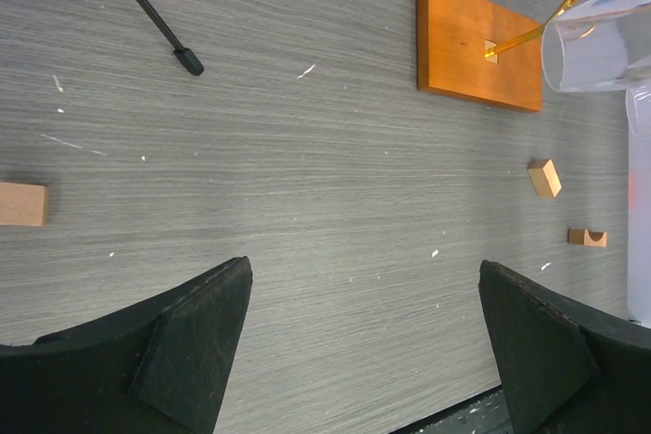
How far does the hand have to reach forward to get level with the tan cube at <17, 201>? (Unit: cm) 7.4cm.
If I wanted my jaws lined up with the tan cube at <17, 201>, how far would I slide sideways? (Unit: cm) 20.6cm to the left.
